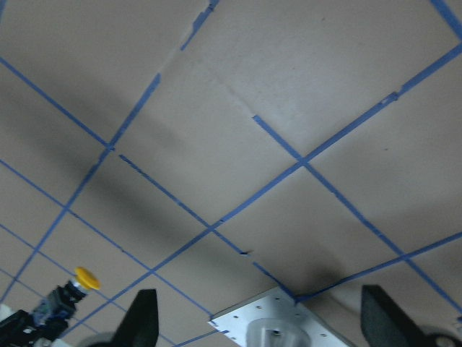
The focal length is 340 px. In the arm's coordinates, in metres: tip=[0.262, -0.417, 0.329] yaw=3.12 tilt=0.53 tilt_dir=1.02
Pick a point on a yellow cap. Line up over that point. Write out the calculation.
Yellow cap: pixel (84, 276)
Spot straight below the gripper: (315, 81)
Offset right in the picture: about -0.308 m
Offset up in the picture: about -0.274 m
Picture right, in the arm's axes = (cos(yaw), sin(yaw)) = (cos(3.12), sin(3.12)) = (-1.000, 0.022)
Picture up, in the arm's axes = (-sin(yaw), cos(yaw)) = (-0.022, -1.000)
Move = offset right * picture right + offset up * picture up = -0.308 * (-1.000, 0.022) + (-0.274) * (-0.022, -1.000) = (0.314, 0.267) m
Goal = tip + move = (0.262, -0.417) + (0.314, 0.267) = (0.576, -0.150) m
Length of the move = sqrt(0.314^2 + 0.267^2) = 0.412 m
Lined up to begin with (within 0.02 m)? 0.412 >= 0.02, so no
